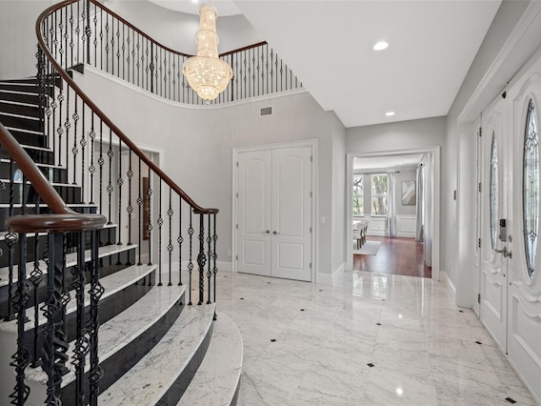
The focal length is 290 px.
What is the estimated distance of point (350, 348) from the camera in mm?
2845

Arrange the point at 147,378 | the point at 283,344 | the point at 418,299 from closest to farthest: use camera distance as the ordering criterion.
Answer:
1. the point at 147,378
2. the point at 283,344
3. the point at 418,299

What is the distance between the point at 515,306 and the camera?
250cm

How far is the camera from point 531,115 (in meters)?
2.28

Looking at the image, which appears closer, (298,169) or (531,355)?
(531,355)

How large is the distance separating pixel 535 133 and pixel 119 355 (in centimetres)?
319

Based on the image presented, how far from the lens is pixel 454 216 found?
4.25m

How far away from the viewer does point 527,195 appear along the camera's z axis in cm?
233

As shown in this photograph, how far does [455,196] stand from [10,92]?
5819 mm

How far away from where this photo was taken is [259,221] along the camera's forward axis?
549 cm

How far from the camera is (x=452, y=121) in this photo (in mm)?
4476

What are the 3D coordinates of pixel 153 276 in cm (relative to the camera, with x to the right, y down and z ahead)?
(-114, 72, 281)

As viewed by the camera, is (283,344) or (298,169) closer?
(283,344)

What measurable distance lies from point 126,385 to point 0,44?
541 cm

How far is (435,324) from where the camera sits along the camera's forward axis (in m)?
3.41

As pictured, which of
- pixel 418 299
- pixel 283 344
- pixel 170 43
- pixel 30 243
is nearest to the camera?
pixel 30 243

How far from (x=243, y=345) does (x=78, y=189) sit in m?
2.30

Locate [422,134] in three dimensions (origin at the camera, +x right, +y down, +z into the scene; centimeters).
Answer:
(270, -121, 531)

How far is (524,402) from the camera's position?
2.12m

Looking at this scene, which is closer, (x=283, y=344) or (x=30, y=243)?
(x=30, y=243)

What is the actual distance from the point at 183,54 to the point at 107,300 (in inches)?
205

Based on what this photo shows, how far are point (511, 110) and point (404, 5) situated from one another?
1309mm

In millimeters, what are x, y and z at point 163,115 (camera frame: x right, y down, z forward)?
(-2018, -1634, 5417)
